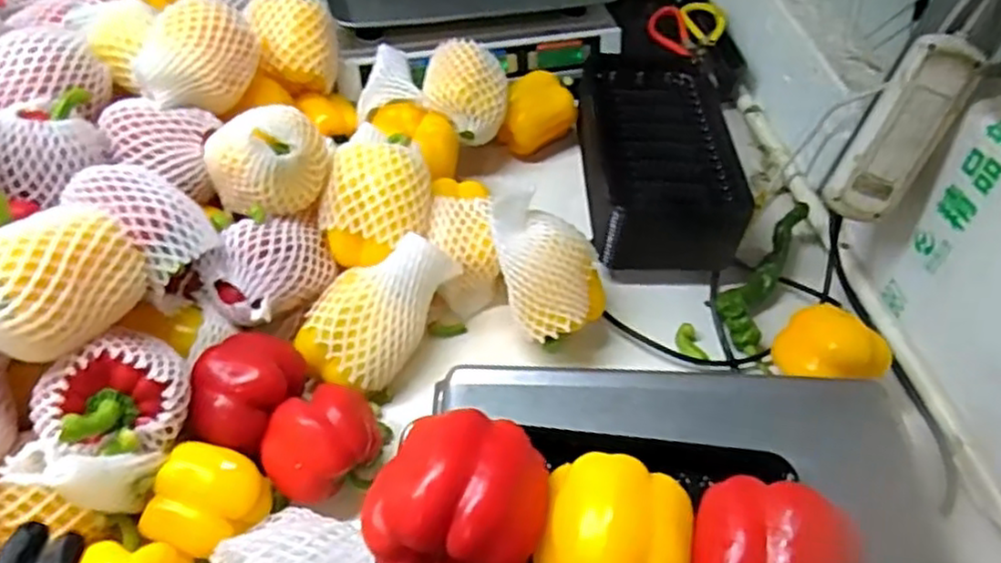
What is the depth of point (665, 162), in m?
0.71
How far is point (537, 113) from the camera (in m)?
0.76
